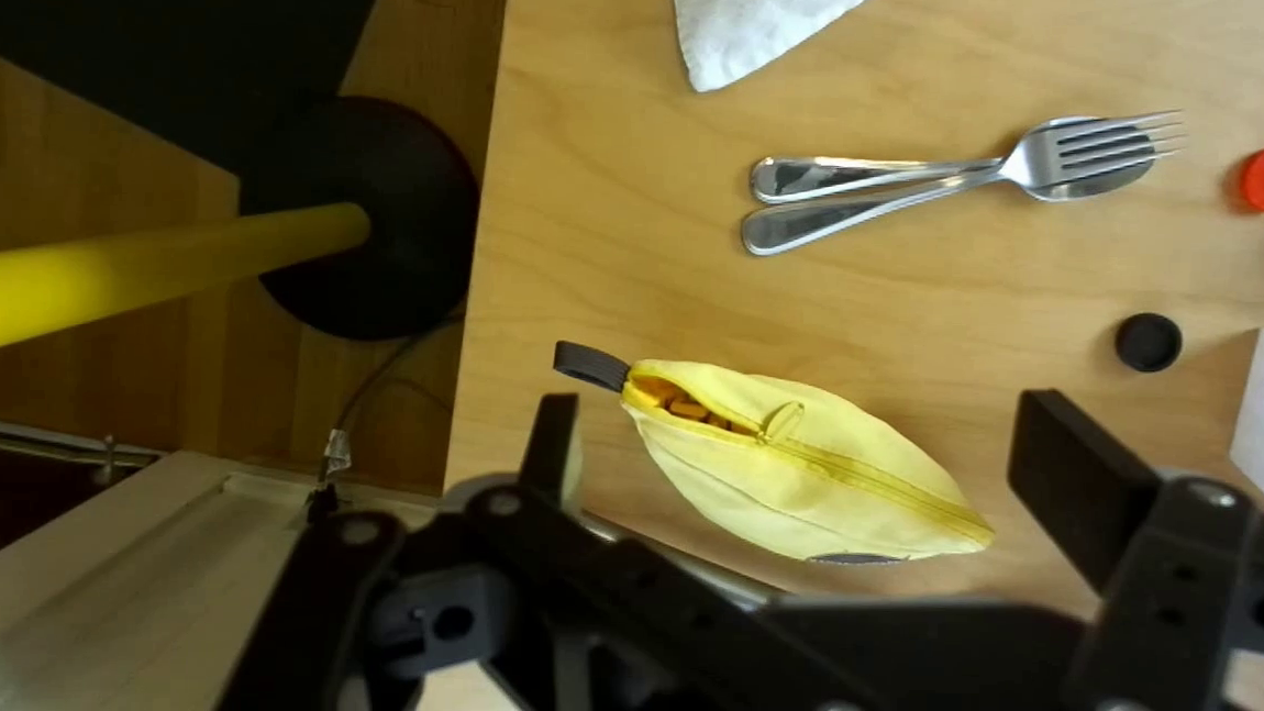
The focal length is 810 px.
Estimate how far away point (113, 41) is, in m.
1.207
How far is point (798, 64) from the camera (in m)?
0.409
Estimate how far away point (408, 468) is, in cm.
138.0
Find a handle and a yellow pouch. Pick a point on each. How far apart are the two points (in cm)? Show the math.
Handle: at (789, 225), depth ≈ 42.4 cm
Yellow pouch: at (794, 467), depth ≈ 39.8 cm
Difference in the image plane ≈ 12.3 cm
Depth difference = 42.4 − 39.8 = 2.6 cm
Distance = √(difference in the image plane² + depth difference²) = √(12.3² + 2.6²) = 12.6 cm
